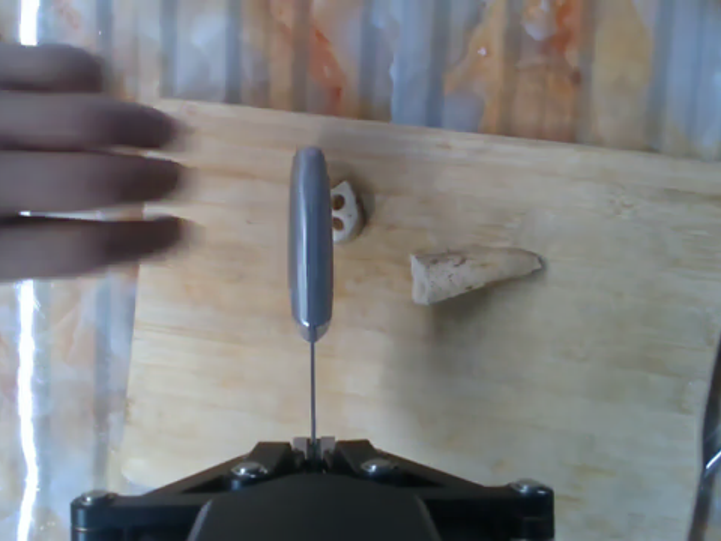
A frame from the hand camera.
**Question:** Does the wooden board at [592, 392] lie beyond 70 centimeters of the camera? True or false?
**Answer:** False.

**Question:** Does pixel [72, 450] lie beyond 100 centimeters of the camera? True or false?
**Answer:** False.

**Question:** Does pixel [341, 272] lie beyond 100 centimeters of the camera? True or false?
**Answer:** False.

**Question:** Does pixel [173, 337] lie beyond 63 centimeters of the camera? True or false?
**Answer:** False.

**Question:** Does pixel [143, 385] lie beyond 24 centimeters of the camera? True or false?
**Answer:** True.

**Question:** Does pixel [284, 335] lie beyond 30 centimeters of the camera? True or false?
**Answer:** True.

